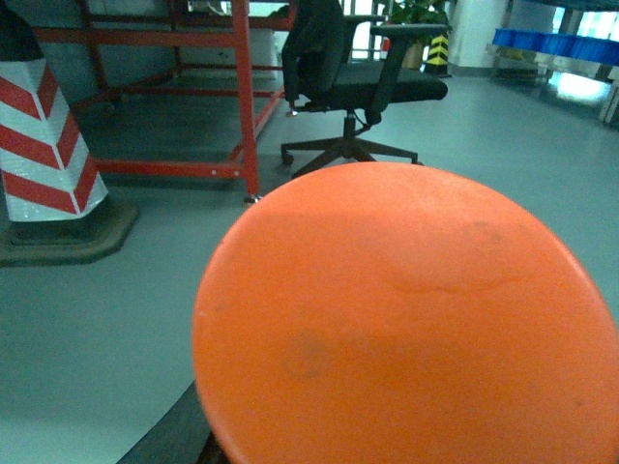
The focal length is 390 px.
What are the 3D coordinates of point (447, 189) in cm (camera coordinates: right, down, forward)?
(2.6, -1.0, 7.9)

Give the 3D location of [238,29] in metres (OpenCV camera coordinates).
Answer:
(-0.234, -0.626, 1.148)

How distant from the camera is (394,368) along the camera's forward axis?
6.1 cm

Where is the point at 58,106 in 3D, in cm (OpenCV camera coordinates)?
(-71.8, -37.3, 107.6)

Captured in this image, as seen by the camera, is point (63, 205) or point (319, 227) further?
point (63, 205)

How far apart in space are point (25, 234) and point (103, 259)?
23.2cm

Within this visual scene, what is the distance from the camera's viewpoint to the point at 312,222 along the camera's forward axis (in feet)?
0.243

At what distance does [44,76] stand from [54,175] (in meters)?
0.260

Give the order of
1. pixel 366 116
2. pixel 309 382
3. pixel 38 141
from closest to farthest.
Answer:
pixel 309 382 → pixel 38 141 → pixel 366 116

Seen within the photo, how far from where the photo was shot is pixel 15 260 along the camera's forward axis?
1087mm

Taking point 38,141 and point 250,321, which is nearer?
point 250,321

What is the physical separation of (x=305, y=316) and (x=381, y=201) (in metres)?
0.029

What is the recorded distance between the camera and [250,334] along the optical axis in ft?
0.207

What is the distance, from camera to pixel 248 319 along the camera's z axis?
6.5 centimetres

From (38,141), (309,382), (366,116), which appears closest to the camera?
(309,382)

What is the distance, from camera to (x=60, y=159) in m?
1.063

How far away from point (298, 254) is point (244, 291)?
1.1cm

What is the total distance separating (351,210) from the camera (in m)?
0.076

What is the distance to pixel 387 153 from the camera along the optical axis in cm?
171.4

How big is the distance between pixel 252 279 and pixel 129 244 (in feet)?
4.188

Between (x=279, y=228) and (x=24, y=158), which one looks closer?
(x=279, y=228)

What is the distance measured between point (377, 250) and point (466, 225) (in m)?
0.018

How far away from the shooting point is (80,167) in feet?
3.769
